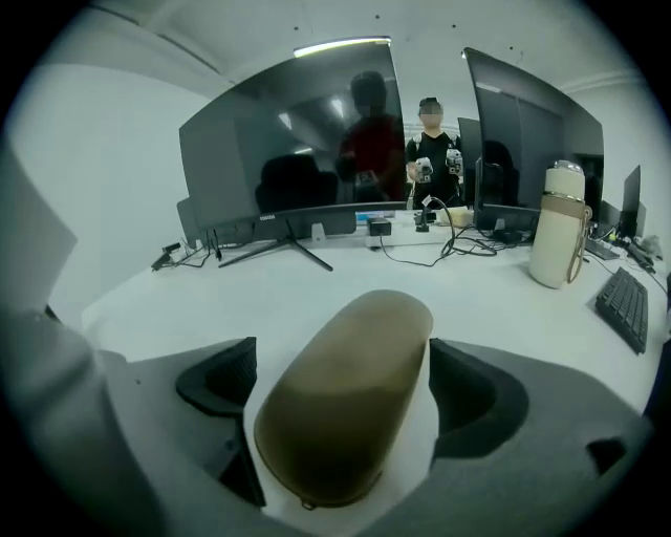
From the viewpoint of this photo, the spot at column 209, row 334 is 17 cm away.
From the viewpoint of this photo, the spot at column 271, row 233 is 53 cm away.
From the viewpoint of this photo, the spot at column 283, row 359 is 14 cm away.
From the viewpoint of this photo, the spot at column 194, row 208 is 39 cm away.
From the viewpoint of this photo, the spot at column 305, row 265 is 33 cm away.
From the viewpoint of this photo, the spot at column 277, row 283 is 28 cm away.
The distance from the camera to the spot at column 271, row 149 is 28 cm.
